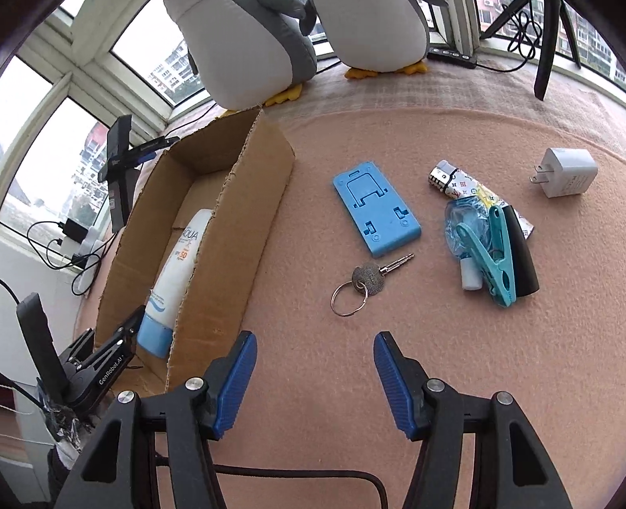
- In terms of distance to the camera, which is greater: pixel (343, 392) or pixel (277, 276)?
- Pixel (277, 276)
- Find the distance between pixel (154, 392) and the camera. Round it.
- Around 6 in
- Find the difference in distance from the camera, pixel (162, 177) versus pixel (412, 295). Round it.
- Around 4 in
